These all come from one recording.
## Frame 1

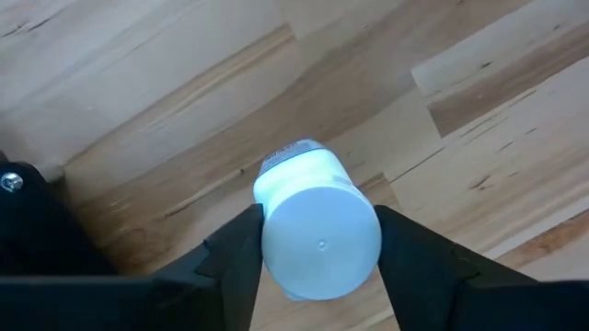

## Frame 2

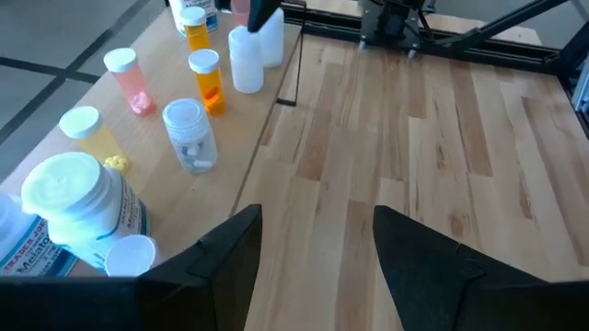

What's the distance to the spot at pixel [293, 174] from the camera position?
Relative to the camera, the spot at pixel [293, 174] sits at a depth of 0.452 metres.
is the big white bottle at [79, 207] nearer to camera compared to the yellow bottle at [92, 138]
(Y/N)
Y
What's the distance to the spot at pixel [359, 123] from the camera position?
Along the camera's viewing axis, the spot at pixel [359, 123] is 0.519 metres out.
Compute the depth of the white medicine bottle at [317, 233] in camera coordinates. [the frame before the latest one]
The white medicine bottle at [317, 233] sits 0.092 metres from the camera.
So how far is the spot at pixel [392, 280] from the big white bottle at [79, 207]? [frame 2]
In the real scene, the spot at pixel [392, 280] and the big white bottle at [79, 207] are separated by 0.159 metres, point to point.
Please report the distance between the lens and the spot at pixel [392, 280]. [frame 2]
The distance from the camera to the spot at pixel [392, 280] is 0.090 metres.
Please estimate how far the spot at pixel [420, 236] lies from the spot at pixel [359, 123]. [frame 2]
The spot at pixel [359, 123] lies at a distance from the spot at pixel [420, 236] of about 0.457 metres.
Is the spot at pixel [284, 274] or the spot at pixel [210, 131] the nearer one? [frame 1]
Looking at the spot at pixel [284, 274] and the spot at pixel [210, 131], what sits nearer the lens is the spot at pixel [284, 274].
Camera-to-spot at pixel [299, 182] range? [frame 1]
Seen from the camera, the spot at pixel [299, 182] lies at a depth of 0.097 metres.
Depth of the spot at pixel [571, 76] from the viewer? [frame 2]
From the lens, the spot at pixel [571, 76] is about 0.610 metres away.
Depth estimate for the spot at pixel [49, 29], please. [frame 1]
The distance from the camera to the spot at pixel [49, 29] is 0.157 metres.
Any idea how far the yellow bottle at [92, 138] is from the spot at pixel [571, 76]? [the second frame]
The actual distance between the yellow bottle at [92, 138] and the spot at pixel [571, 76] is close to 0.836 metres.
